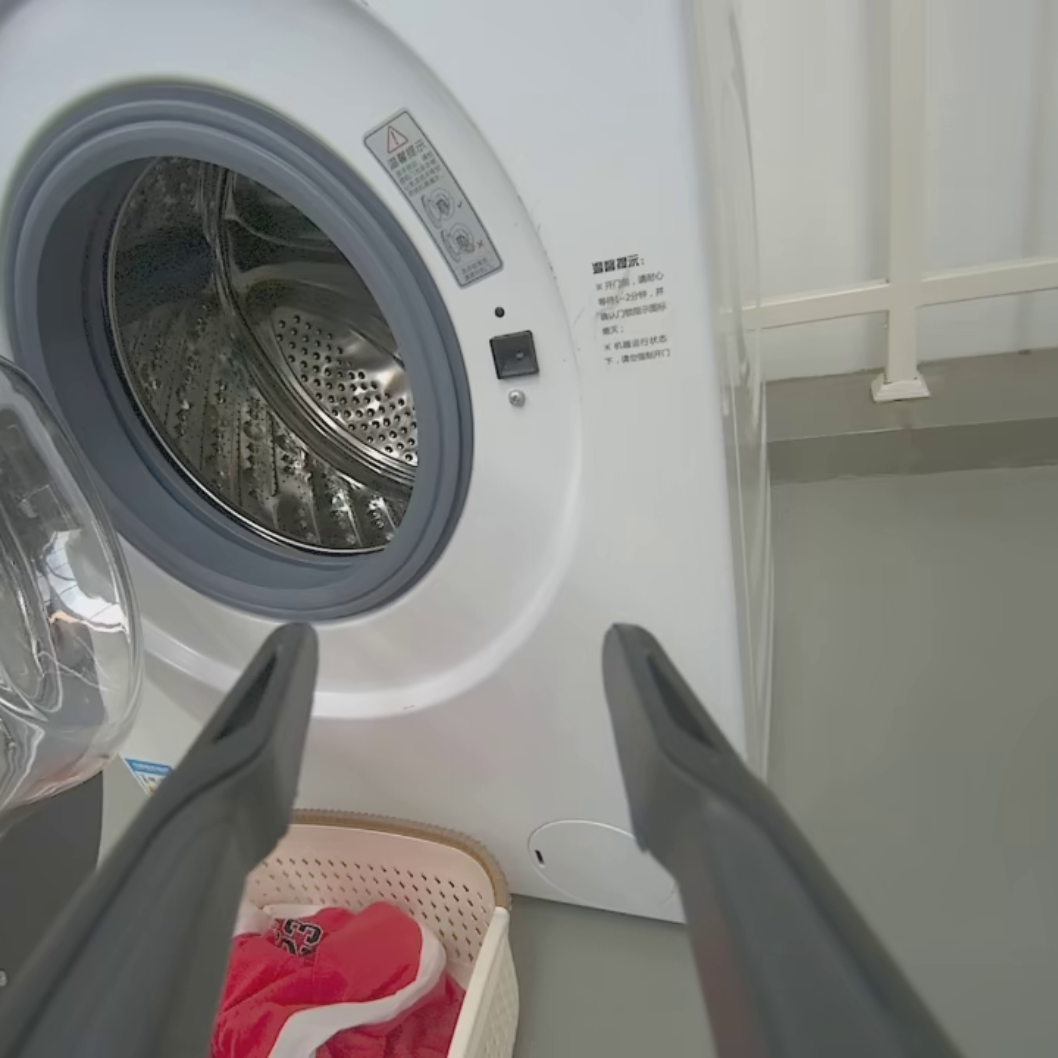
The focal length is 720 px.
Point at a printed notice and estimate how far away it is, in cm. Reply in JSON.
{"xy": [401, 149], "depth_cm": 32.0}
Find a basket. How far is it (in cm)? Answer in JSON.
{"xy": [350, 861], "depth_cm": 55.3}
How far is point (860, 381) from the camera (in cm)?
106.9
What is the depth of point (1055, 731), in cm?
60.0
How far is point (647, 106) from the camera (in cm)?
26.5
